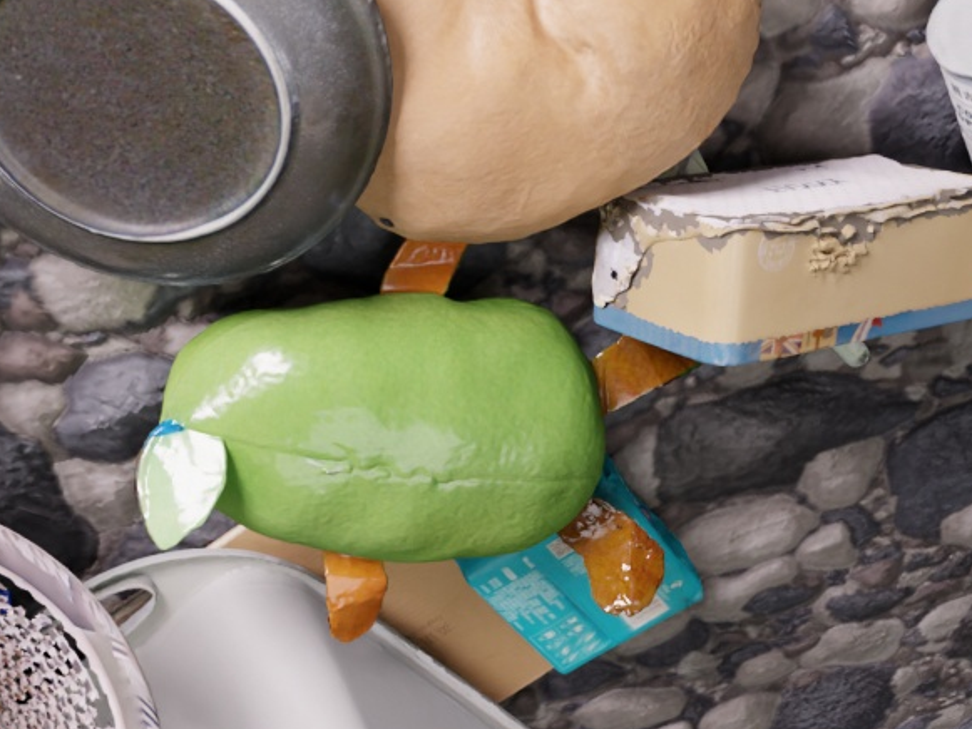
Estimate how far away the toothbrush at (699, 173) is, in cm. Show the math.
Edges: (670, 169), (860, 367)
Physical size across the line of sight ≈ 12.7 cm
Apparent size = sqrt((860 - 670)^2 + (367 - 169)^2) = 274 px
Focal length ≈ 1540 px
Distance from the camera = focal length * physical size / apparent size = 1540 * 12.7 / 274 = 71.4 cm
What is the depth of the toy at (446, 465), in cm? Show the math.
Edges: (172, 366), (693, 366)
Physical size across the line of sight ≈ 22.5 cm
Apparent size = 693 - 172 = 521 px
Distance from the camera = focal length * physical size / apparent size = 1540 * 22.5 / 521 = 66.5 cm
